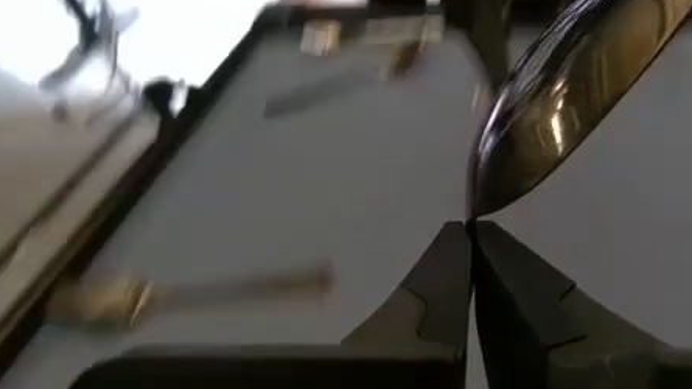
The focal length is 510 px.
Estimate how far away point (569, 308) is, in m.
0.067
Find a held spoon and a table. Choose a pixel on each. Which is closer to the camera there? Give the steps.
Held spoon: pixel (601, 47), depth ≈ 10.6 cm
Table: pixel (216, 221), depth ≈ 43.6 cm
Compare the depths: 10.6 < 43.6
Closer: held spoon
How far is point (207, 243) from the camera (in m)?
0.418
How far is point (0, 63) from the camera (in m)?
2.665
